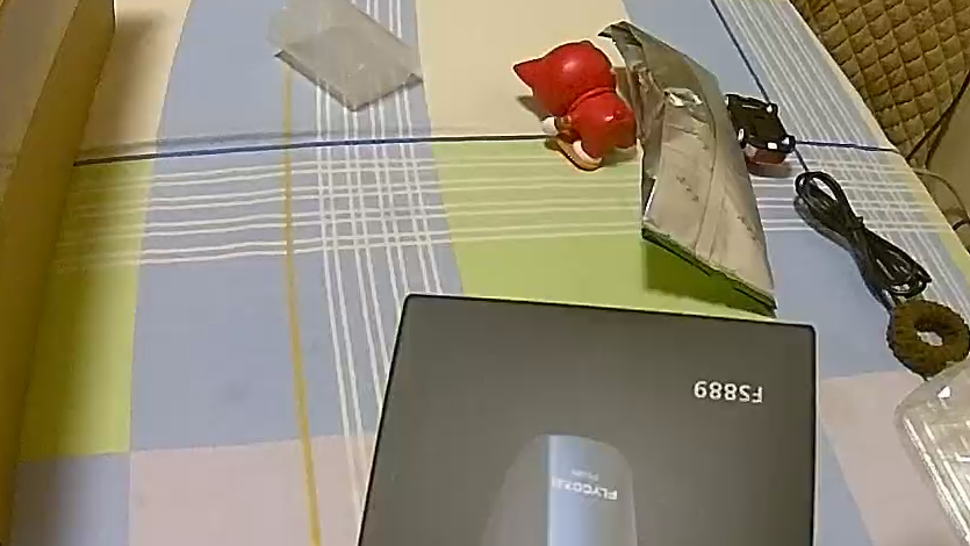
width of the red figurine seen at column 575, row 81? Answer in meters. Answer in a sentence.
The red figurine seen at column 575, row 81 is approximately 0.038 m in width.
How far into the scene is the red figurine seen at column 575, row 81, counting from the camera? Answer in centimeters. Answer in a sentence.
The estimated depth of the red figurine seen at column 575, row 81 from the camera is 44.3 cm.
